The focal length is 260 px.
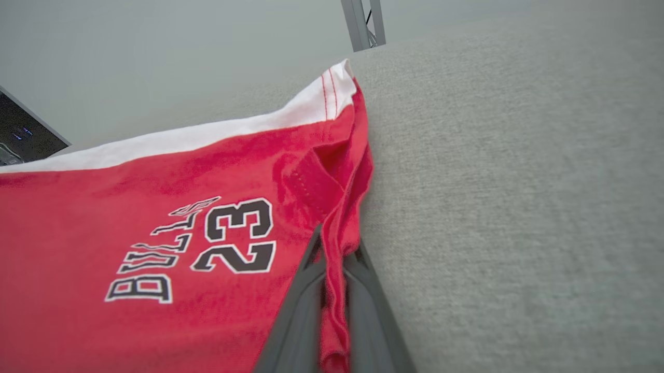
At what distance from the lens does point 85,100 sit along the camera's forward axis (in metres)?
0.695

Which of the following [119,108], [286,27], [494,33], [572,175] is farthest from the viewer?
[119,108]

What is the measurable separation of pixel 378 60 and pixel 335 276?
20.8 centimetres

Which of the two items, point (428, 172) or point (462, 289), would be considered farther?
point (428, 172)

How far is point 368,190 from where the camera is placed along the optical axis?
0.381 ft

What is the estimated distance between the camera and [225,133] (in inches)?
6.09

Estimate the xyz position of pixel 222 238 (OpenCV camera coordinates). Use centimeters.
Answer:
(-4.7, 1.3, 11.2)

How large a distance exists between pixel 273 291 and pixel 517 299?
0.077 metres

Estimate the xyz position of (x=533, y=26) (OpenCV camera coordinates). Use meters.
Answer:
(0.148, -0.133, 0.179)

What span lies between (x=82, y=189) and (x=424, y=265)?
0.211 metres

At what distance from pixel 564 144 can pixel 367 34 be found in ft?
1.691

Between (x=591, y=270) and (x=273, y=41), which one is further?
(x=273, y=41)

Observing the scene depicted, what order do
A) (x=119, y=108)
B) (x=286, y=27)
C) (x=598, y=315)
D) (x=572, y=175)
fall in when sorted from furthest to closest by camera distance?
(x=119, y=108)
(x=286, y=27)
(x=572, y=175)
(x=598, y=315)

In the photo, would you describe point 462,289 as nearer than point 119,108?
Yes

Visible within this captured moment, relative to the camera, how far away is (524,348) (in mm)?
67

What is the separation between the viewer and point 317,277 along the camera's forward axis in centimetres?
7.6

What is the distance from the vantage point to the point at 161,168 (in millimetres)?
153

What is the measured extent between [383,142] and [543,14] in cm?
18.8

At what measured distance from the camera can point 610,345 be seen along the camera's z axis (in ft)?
0.201

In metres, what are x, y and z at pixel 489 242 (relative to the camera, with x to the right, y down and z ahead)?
(0.054, 0.011, 0.086)

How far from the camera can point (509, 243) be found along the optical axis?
0.275 ft

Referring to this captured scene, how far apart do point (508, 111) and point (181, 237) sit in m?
0.167

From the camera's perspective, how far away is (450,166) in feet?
0.365
